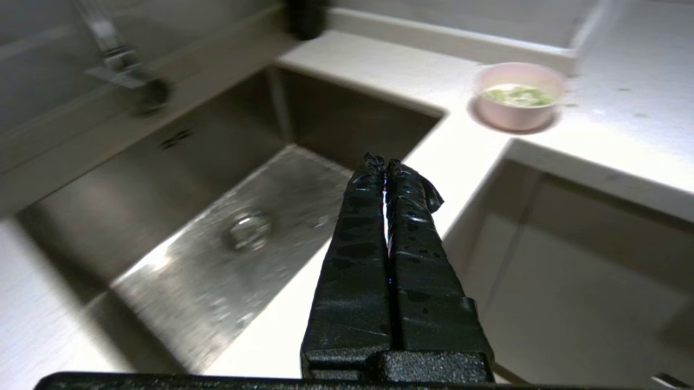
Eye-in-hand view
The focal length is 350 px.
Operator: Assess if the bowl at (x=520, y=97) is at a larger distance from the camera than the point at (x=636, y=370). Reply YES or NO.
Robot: NO
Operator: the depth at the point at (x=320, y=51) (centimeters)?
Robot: 70.8cm
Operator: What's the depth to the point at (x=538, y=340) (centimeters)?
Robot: 77.5cm
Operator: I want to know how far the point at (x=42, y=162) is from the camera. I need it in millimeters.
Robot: 536mm
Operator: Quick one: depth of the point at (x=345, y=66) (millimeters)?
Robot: 658mm
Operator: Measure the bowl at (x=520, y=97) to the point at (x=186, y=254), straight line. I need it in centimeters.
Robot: 61.9cm
